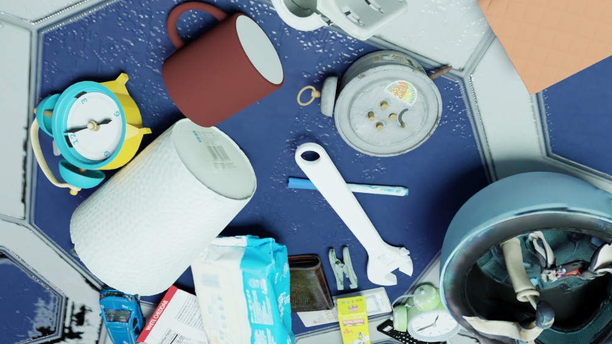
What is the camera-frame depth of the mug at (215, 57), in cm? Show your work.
Edge pixels: (206, 3), (206, 126)
Physical size parallel to the image plane ≈ 11.3 cm
Size in pixels = 126 - 3 = 123 px
Focal length ≈ 560 px
Depth = focal length × physical size / size in pixels = 560 × 11.3 / 123 = 51.4 cm
